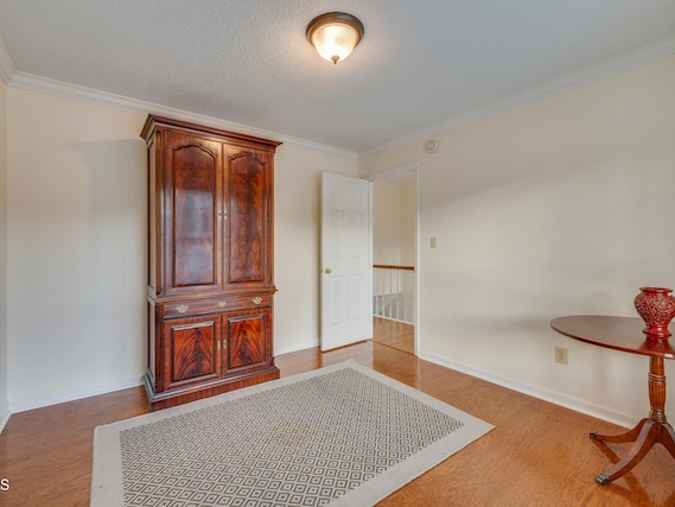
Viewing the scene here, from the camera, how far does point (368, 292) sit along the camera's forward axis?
13.6ft

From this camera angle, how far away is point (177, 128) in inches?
93.4

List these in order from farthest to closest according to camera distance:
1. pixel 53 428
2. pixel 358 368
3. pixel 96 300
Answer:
pixel 358 368 → pixel 96 300 → pixel 53 428

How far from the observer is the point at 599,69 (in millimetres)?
2229

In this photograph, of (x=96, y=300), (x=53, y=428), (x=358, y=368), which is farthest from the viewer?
(x=358, y=368)

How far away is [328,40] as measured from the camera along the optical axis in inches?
69.8

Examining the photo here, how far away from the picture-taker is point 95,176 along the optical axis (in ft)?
8.21

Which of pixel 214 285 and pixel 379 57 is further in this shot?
pixel 214 285

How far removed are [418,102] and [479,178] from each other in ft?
2.89

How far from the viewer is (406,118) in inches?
121

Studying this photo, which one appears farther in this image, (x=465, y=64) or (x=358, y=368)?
(x=358, y=368)

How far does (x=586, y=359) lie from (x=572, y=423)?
0.46m

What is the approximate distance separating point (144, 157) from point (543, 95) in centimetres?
332

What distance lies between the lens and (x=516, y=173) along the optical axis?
269cm

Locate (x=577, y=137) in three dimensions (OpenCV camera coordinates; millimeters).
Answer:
(1745, -848, 2370)

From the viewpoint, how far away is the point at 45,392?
233 cm

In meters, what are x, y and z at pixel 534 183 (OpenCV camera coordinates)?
(1.57, -0.56, 2.58)

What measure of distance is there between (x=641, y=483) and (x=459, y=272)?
1.79 m

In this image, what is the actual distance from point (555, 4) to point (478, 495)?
2.50 meters

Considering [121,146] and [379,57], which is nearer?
[379,57]

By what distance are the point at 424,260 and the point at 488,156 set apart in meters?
1.17

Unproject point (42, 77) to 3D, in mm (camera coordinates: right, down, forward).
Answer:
(-2160, -1282, 2242)

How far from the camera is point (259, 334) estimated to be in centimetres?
282
